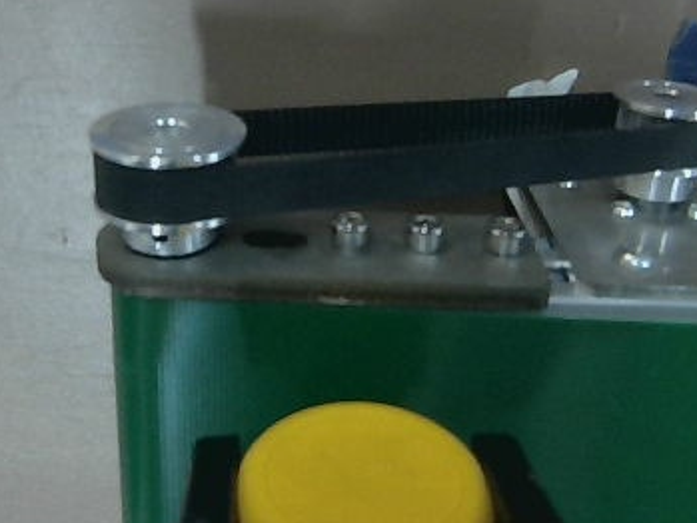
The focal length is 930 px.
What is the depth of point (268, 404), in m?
0.174
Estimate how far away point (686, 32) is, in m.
0.218
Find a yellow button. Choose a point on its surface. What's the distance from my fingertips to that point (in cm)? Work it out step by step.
Where the fingertips would meet: at (352, 491), depth ≈ 16.0 cm
Yellow button: at (366, 510), depth ≈ 13.4 cm
Forward = object depth − fingertip depth = 13.4 − 16.0 = -2.6 cm
Right of the fingertips ≈ 0.0 cm
Down from the fingertips ≈ -0.7 cm
Distance = √(forward² + right² + down²) = √((-2.6)² + 0.0² + (-0.7)²) = 2.7 cm
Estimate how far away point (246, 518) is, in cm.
13.5
